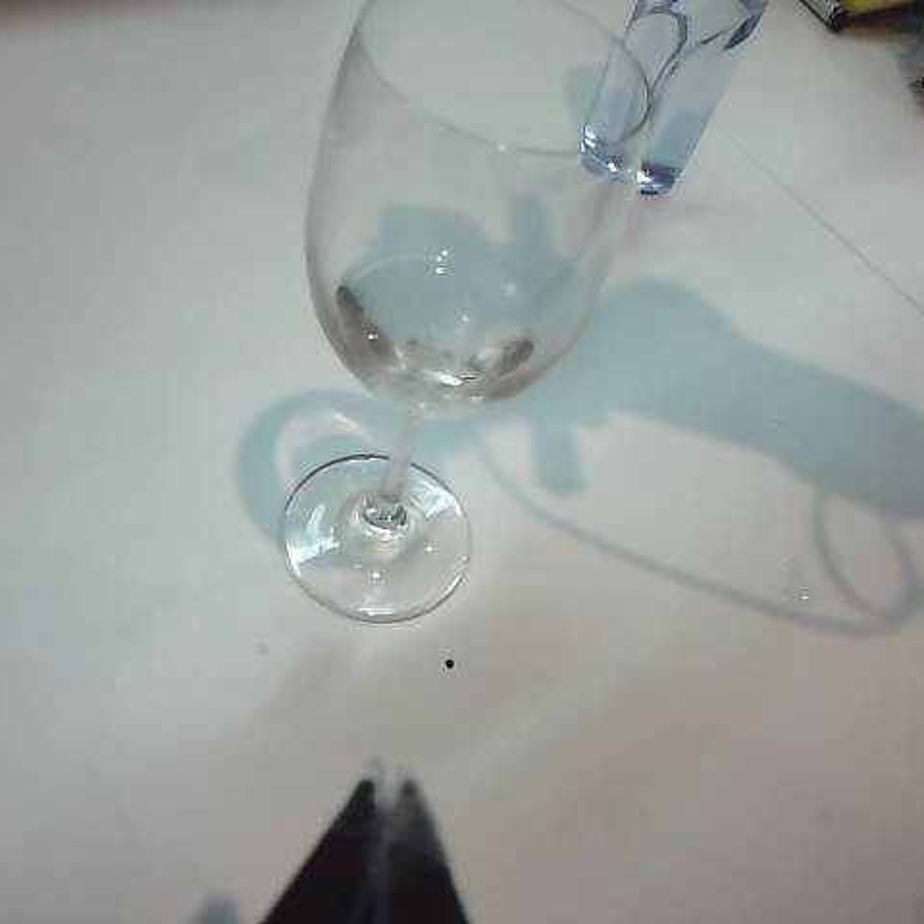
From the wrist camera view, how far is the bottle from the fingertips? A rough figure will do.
It measures 0.44 meters.
